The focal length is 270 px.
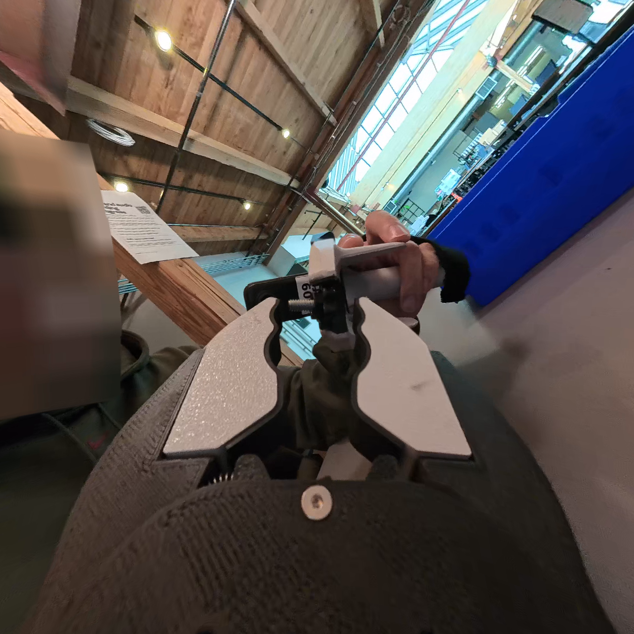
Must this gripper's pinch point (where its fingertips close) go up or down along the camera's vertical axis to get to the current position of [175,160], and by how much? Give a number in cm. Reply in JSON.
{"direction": "up", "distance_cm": 150.7}

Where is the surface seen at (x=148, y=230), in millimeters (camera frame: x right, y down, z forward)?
(-691, -354, 1087)

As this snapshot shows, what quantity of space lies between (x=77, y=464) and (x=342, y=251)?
359 mm

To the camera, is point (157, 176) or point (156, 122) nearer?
point (156, 122)

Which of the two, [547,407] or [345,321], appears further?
[547,407]

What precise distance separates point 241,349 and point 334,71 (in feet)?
18.20

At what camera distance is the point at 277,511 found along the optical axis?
0.160 feet

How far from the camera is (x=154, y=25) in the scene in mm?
2111

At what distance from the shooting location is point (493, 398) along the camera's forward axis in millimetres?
198

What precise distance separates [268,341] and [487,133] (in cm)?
646.9

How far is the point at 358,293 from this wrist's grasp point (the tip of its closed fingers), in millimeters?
79

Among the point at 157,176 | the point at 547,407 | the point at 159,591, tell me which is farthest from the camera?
the point at 157,176

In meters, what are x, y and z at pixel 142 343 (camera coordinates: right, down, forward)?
(-0.277, 0.042, 0.422)

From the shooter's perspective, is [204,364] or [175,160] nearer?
[204,364]

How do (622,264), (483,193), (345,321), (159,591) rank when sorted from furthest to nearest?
(483,193), (622,264), (345,321), (159,591)

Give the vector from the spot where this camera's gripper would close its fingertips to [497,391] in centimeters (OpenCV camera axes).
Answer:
(13.6, 6.4, 5.6)

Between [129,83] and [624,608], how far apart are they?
11.237ft

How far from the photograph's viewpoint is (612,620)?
0.273 ft

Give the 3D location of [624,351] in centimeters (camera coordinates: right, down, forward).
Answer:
(16.6, 1.8, 14.3)

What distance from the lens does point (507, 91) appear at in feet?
15.29

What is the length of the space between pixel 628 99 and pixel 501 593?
38.7 cm

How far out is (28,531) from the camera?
0.23 metres

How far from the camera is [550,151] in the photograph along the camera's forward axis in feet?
0.84

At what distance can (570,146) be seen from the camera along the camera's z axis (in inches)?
9.92

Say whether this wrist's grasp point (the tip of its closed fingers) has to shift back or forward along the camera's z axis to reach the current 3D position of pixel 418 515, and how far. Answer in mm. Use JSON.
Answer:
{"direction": "back", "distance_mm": 96}

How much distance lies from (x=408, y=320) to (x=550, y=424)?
9.5cm

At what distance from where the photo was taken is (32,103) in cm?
182.8
